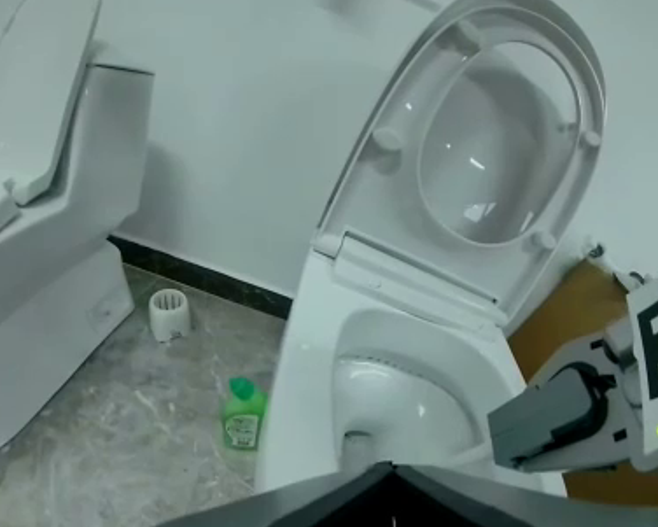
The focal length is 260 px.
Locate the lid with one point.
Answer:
[504, 118]

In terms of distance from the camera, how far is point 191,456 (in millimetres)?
435

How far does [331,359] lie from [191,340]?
1.992ft

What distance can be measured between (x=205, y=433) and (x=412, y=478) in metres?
0.586

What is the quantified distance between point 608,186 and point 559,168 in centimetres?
41.5

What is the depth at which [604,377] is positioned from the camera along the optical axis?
0.359 ft

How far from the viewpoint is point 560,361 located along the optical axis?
153mm

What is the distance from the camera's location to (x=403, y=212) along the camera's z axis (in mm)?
383

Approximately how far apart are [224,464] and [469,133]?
762mm

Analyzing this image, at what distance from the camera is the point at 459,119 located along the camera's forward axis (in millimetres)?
376

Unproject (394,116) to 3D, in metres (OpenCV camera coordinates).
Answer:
(0.078, -0.197, 0.337)

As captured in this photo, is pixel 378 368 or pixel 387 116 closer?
pixel 387 116

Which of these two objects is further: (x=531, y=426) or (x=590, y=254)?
(x=590, y=254)

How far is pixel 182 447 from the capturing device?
1.461ft

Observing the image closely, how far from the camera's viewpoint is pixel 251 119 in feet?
2.129

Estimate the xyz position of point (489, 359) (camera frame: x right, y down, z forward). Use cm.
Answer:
(24.1, 13.8, 33.1)

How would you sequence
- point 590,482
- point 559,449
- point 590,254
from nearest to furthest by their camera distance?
point 559,449
point 590,482
point 590,254

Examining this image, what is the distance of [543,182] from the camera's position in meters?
0.371
